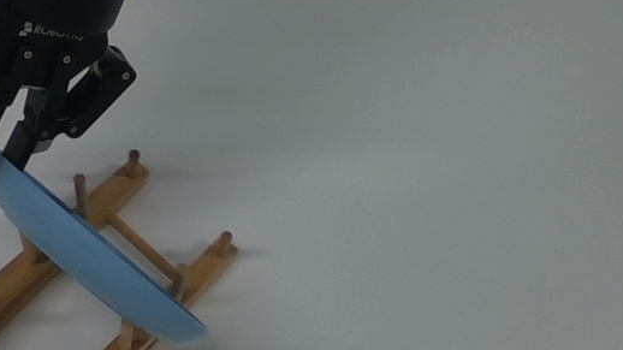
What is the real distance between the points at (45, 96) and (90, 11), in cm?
7.9
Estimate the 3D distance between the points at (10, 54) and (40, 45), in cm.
1.8
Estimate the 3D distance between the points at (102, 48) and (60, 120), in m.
0.057
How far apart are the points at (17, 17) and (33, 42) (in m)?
0.019
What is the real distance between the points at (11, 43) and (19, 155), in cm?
8.9
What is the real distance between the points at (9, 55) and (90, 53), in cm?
5.1
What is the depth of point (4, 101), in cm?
62.4
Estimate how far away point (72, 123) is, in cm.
66.2
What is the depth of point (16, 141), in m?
0.676
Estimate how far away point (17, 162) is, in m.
0.671
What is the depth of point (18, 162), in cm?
67.1
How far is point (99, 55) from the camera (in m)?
0.641
